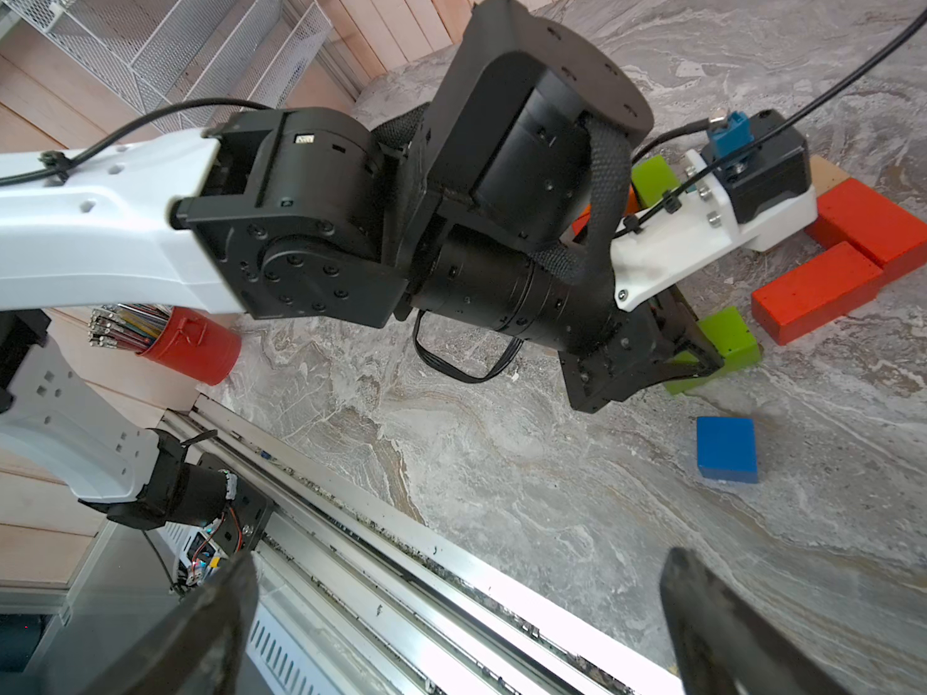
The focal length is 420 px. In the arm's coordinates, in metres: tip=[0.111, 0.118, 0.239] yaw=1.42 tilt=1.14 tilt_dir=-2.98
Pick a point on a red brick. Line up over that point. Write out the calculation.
Red brick: pixel (835, 282)
Going straight down, the gripper lands at: (670, 612)
Gap right in the picture ~ 0.140 m
Gap up in the picture ~ 0.162 m
Picture right, in the arm's axes = (cos(yaw), sin(yaw)) = (cos(1.42), sin(1.42)) = (0.150, 0.989)
Picture up, in the arm's axes = (-sin(yaw), cos(yaw)) = (-0.989, 0.150)
Move = gap right * picture right + gap up * picture up = 0.140 * (0.150, 0.989) + 0.162 * (-0.989, 0.150) = (-0.139, 0.163) m
New position = tip + move = (0.111, 0.118) + (-0.139, 0.163) = (-0.028, 0.281) m
Length of the move = sqrt((-0.139)**2 + 0.163**2) = 0.214 m
Already lined up (within 0.02 m)? 0.214 >= 0.02, so no
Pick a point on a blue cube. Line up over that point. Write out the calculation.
Blue cube: pixel (726, 459)
Going straight down, the gripper lands at: (670, 612)
Gap right in the picture ~ 0.054 m
Gap up in the picture ~ 0.072 m
Picture right, in the arm's axes = (cos(yaw), sin(yaw)) = (cos(1.42), sin(1.42)) = (0.150, 0.989)
Picture up, in the arm's axes = (-sin(yaw), cos(yaw)) = (-0.989, 0.150)
Move = gap right * picture right + gap up * picture up = 0.054 * (0.150, 0.989) + 0.072 * (-0.989, 0.150) = (-0.063, 0.064) m
New position = tip + move = (0.111, 0.118) + (-0.063, 0.064) = (0.048, 0.182) m
Length of the move = sqrt((-0.063)**2 + 0.064**2) = 0.090 m
Already lined up (within 0.02 m)? 0.090 >= 0.02, so no
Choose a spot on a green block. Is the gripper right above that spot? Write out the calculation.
Green block: pixel (726, 329)
Going straight down, the gripper lands at: (670, 612)
Gap right in the picture ~ 0.076 m
Gap up in the picture ~ 0.149 m
Picture right, in the arm's axes = (cos(yaw), sin(yaw)) = (cos(1.42), sin(1.42)) = (0.150, 0.989)
Picture up, in the arm's axes = (-sin(yaw), cos(yaw)) = (-0.989, 0.150)
Move = gap right * picture right + gap up * picture up = 0.076 * (0.150, 0.989) + 0.149 * (-0.989, 0.150) = (-0.136, 0.098) m
New position = tip + move = (0.111, 0.118) + (-0.136, 0.098) = (-0.025, 0.216) m
Length of the move = sqrt((-0.136)**2 + 0.098**2) = 0.168 m
Lined up (within 0.02 m)? 0.168 >= 0.02, so no
